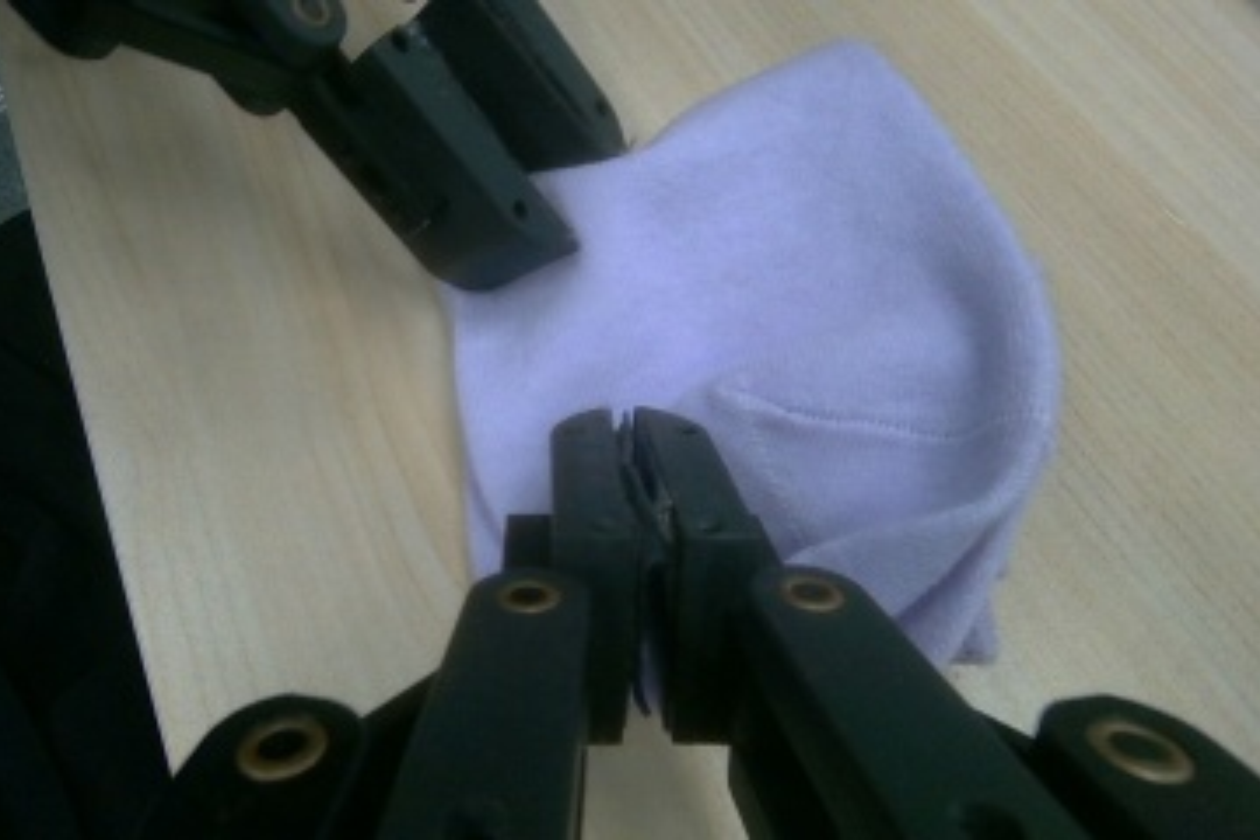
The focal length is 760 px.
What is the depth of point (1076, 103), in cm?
14.3
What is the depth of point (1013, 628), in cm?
11.3
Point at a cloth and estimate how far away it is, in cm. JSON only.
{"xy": [796, 299], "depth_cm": 10.6}
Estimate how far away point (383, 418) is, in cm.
13.4
